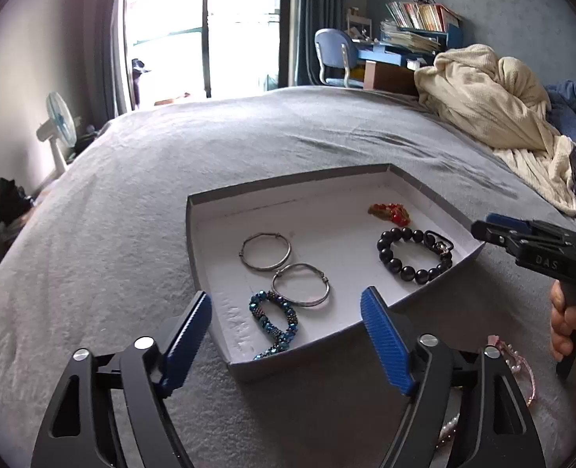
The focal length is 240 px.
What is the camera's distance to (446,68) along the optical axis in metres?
0.759

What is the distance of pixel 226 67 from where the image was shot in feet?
6.764

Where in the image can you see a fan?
(61, 125)

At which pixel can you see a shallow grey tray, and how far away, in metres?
[209, 203], 0.254 metres

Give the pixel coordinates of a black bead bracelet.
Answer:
(413, 255)

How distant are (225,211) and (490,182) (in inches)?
23.66

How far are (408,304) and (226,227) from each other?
19.3cm

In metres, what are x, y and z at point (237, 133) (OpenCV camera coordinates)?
(-0.111, -0.221, 0.496)

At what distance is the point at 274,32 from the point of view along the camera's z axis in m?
1.844

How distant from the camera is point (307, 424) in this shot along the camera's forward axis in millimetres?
114

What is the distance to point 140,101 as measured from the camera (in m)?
2.047

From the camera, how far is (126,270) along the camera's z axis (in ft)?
0.652

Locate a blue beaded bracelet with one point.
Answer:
(274, 323)

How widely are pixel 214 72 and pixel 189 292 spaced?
2.661 meters

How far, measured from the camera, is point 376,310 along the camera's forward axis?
0.093m

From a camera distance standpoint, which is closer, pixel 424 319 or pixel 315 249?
pixel 424 319

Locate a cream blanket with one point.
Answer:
(492, 101)

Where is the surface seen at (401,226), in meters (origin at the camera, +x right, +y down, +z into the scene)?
(0.140, -0.009, 0.275)

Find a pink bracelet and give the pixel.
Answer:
(519, 368)

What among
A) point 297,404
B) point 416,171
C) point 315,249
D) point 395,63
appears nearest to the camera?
point 297,404

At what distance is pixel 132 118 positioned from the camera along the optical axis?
2.173 ft

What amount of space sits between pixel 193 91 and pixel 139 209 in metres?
2.645

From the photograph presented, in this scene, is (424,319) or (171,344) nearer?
(171,344)
